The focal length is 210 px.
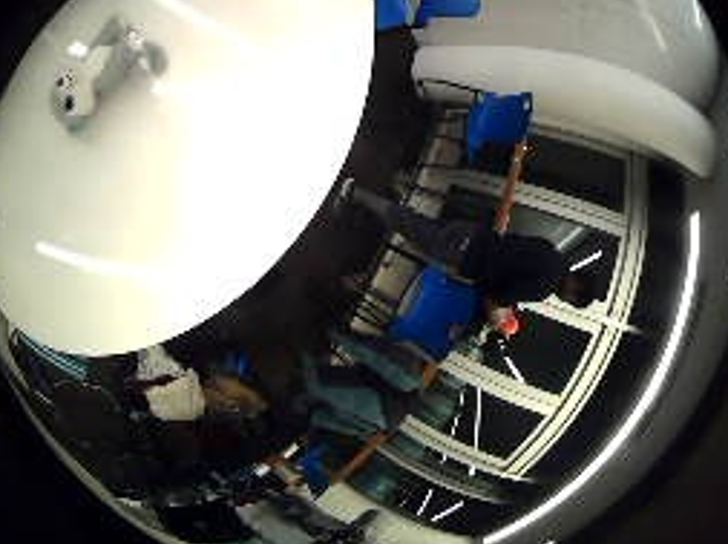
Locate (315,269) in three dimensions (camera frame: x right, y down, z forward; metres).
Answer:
(-0.371, -0.012, 1.666)

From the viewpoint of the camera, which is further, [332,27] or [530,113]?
[530,113]

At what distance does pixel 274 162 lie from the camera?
32.1 centimetres

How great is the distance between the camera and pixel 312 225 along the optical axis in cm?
144.3

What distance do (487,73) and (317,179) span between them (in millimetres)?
1751

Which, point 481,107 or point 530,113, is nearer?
point 530,113

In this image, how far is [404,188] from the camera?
2188 mm

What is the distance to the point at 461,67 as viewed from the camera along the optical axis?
1.107 meters

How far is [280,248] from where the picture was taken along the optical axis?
0.429m

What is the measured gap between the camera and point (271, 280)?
110.4cm

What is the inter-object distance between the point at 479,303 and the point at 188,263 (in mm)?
1383

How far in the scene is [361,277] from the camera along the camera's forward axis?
2265 mm

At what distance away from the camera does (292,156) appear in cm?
34.0

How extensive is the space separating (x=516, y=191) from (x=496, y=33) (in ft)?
5.500

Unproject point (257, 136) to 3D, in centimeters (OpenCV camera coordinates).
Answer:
(-17.3, -20.3, 27.4)

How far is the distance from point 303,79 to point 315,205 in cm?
25.4

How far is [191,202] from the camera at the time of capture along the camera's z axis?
0.256 meters

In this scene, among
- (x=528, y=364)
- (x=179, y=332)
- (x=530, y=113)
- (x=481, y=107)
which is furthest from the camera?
(x=528, y=364)

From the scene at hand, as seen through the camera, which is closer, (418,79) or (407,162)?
(418,79)

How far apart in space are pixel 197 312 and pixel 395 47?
218.8 cm

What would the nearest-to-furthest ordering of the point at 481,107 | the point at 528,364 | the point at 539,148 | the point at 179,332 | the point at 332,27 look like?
the point at 332,27 → the point at 179,332 → the point at 481,107 → the point at 539,148 → the point at 528,364

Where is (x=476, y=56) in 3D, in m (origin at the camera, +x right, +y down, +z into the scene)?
(0.932, -1.575, 0.998)

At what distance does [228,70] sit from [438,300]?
132.3 centimetres
